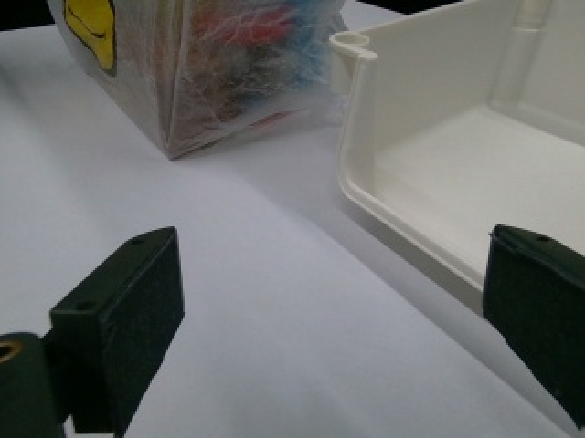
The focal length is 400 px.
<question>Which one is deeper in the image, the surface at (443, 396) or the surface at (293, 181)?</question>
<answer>The surface at (293, 181).</answer>
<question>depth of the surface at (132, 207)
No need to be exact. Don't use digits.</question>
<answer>Twenty-three centimetres.</answer>
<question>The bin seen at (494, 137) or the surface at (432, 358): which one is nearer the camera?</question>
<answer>The surface at (432, 358).</answer>
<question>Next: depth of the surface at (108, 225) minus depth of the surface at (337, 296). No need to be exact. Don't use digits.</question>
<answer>Four centimetres.</answer>
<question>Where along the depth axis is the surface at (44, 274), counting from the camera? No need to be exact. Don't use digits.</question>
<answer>Nineteen centimetres.</answer>
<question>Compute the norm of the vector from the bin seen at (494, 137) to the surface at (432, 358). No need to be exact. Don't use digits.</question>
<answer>Nineteen centimetres.</answer>
